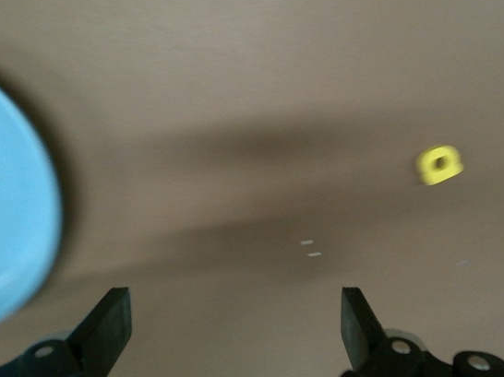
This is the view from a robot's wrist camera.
Fingertips: closer than 39 cm to the blue plate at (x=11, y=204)? Answer yes or no.
Answer: Yes
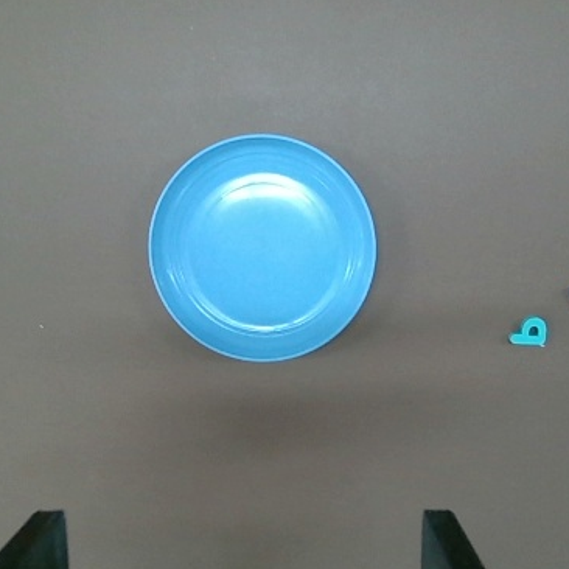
Fingertips: closer than 30 cm to the blue plate at (x=260, y=235)? Answer yes or no.
Answer: No
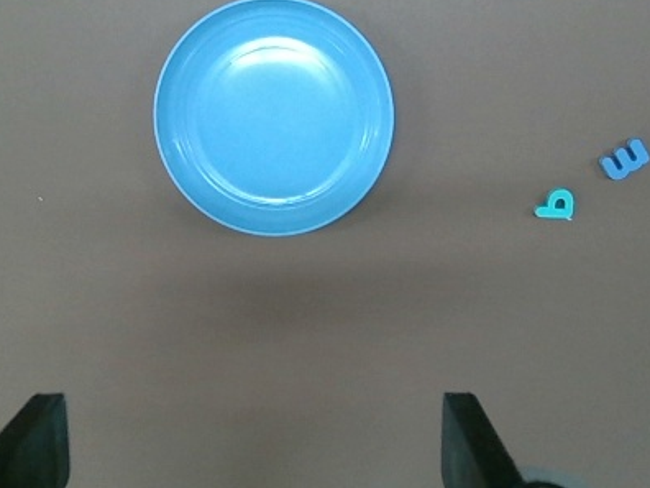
Fingertips: closer than 30 cm to the blue plate at (x=271, y=102)? Answer yes or no.
Answer: No
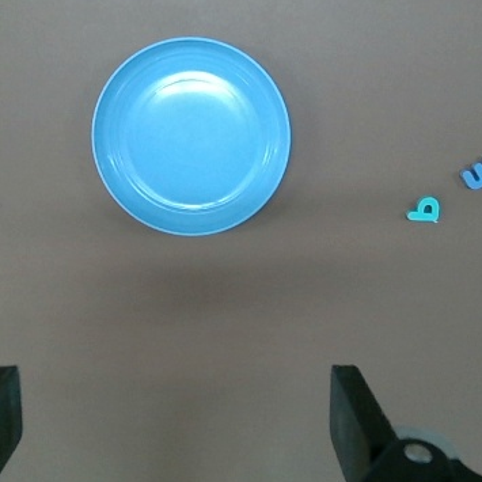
Fingertips: closer than 20 cm to the blue plate at (x=189, y=125)? Answer yes or no.
Answer: No
